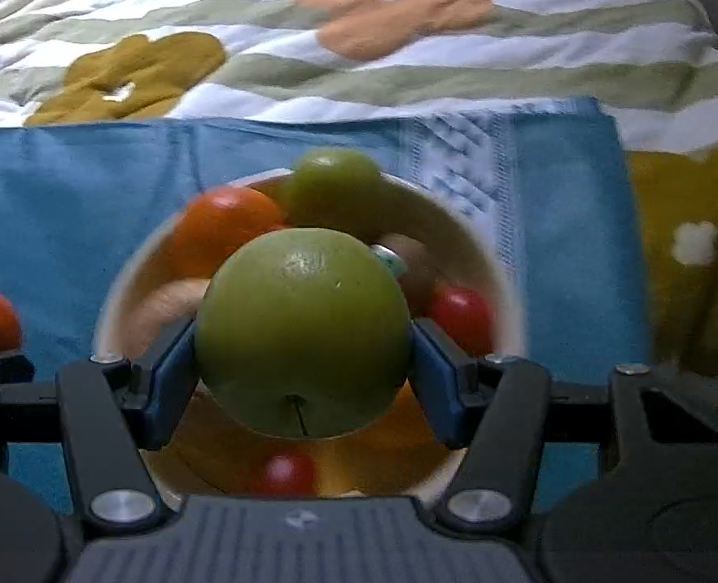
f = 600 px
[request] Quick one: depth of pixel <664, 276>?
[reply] about 520 millimetres
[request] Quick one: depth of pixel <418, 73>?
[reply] about 710 millimetres
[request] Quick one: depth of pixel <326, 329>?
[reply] about 118 millimetres
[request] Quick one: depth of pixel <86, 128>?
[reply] about 417 millimetres
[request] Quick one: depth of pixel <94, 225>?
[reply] about 365 millimetres
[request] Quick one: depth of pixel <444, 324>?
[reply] about 274 millimetres
